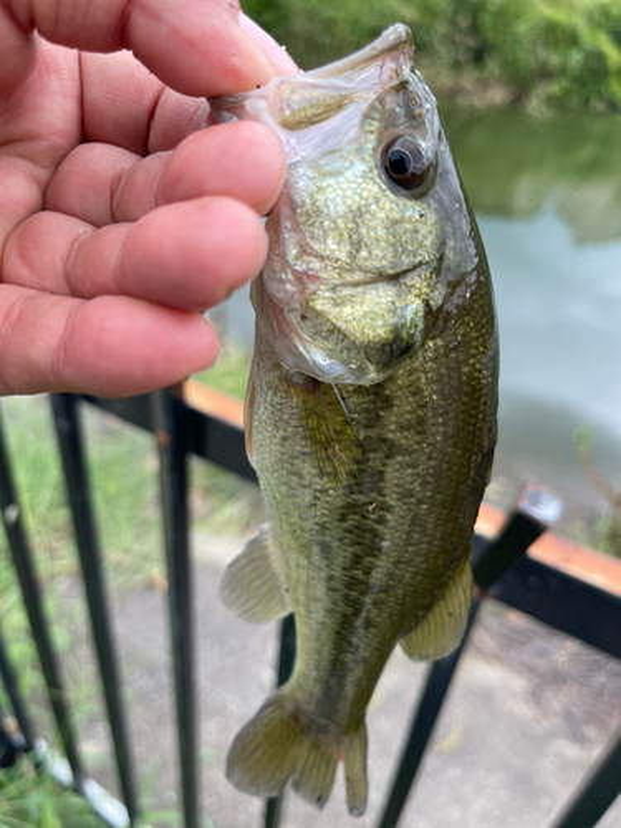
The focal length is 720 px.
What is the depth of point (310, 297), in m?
0.393
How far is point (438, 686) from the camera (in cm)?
50.8
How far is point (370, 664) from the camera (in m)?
0.465
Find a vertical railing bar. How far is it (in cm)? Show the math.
Position in the image: (95, 583)
Opposite edges: (62, 394), (134, 822)
Size in pixels = √((134 - 62)² + (822 - 394)²) = 434 px
Physical size ≈ 37.0 cm
Depth = focal length × physical size / size in pixels = 720 × 37.0 / 434 = 61.4 cm
